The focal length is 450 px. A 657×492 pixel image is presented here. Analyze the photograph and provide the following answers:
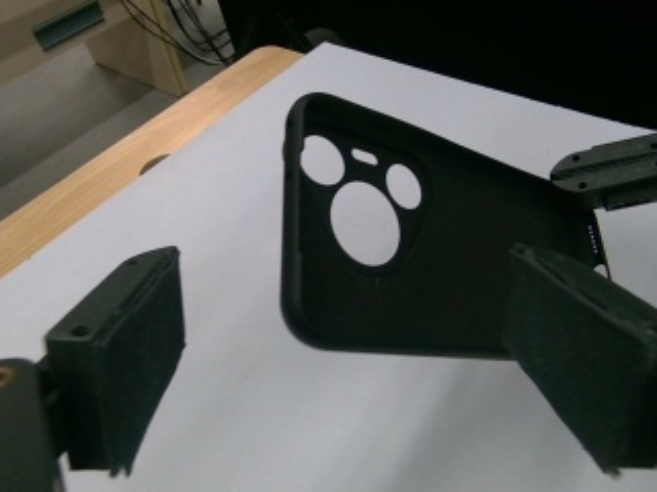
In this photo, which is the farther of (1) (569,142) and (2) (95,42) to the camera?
(2) (95,42)

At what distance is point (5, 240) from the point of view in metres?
0.391

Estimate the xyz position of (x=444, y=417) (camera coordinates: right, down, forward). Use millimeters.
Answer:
(65, 97, 255)

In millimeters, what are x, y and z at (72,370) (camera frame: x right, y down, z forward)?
(-37, 18, 62)

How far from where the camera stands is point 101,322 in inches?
2.60

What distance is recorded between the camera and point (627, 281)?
0.301m

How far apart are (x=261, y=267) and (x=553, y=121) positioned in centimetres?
29.1

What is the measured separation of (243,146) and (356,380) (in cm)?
25.0

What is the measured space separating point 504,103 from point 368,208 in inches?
7.21

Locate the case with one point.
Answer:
(436, 267)

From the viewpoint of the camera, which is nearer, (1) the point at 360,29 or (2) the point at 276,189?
(2) the point at 276,189

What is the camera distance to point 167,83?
63.89 inches

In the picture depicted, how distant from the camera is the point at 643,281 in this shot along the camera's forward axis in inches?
11.81

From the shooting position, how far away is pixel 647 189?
0.192 metres

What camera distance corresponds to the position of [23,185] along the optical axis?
4.485 ft

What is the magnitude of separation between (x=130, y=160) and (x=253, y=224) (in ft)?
0.622

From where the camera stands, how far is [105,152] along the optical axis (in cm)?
46.4

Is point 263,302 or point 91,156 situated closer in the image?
point 263,302
